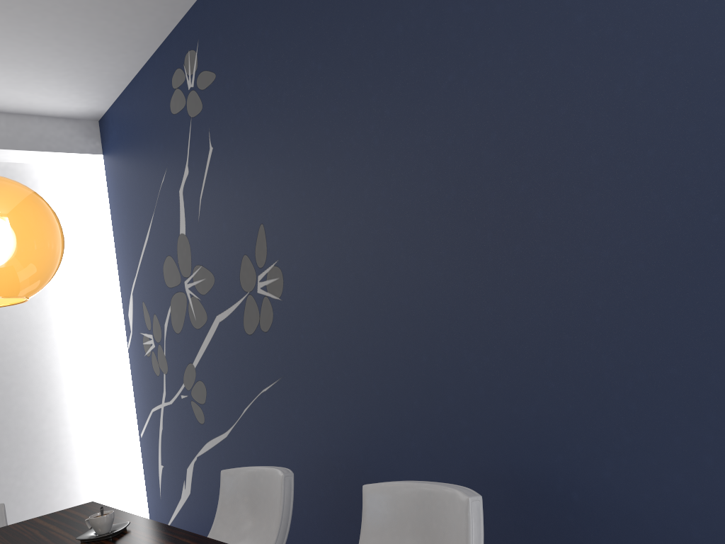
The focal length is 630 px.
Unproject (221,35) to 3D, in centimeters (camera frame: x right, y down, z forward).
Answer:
(-82, -137, 363)

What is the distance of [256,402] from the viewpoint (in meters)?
3.58

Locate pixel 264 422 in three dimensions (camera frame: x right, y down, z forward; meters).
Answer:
(-0.55, 0.85, 3.53)

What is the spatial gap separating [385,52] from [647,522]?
1.95m

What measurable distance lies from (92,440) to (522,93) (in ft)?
14.9

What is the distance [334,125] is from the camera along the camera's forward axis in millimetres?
2875

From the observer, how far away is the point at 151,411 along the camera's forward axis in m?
4.85

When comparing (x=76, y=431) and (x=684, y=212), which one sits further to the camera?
(x=76, y=431)

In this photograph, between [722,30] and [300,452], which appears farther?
[300,452]

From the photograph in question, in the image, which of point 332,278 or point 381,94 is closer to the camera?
point 381,94

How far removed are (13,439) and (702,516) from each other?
4.77 metres

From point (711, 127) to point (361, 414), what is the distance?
1.83m

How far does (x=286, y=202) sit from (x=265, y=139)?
15.1 inches

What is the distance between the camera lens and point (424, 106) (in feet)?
7.99

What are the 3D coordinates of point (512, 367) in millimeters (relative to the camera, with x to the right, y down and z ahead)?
(525, 335, 2190)

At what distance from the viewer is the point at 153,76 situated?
4.41m

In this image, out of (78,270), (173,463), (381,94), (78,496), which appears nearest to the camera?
(381,94)

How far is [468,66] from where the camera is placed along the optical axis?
88.9 inches

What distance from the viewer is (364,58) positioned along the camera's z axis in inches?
106

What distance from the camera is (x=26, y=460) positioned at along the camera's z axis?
4.82 meters

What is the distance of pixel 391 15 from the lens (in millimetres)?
2548

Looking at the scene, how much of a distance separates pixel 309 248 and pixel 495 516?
148cm

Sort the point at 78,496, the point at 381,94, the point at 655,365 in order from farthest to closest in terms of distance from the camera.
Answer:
the point at 78,496 → the point at 381,94 → the point at 655,365
